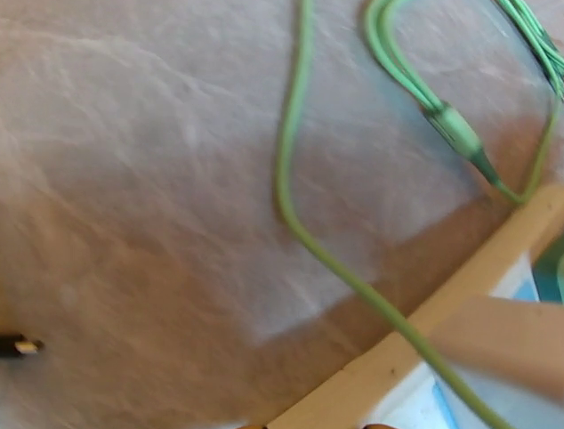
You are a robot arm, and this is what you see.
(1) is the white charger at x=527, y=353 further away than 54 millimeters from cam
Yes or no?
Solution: yes
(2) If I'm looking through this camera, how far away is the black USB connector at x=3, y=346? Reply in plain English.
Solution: The range from the camera to the black USB connector at x=3, y=346 is 79 millimeters.
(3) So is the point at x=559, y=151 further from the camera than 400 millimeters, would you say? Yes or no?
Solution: no
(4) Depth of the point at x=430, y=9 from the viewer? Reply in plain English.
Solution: The point at x=430, y=9 sits 148 millimeters from the camera.
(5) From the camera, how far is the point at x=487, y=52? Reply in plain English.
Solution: Measured from the camera, the point at x=487, y=52 is 158 millimeters away.
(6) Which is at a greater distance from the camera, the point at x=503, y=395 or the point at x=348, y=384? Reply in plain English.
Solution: Of the point at x=503, y=395 and the point at x=348, y=384, the one with the larger depth is the point at x=348, y=384.
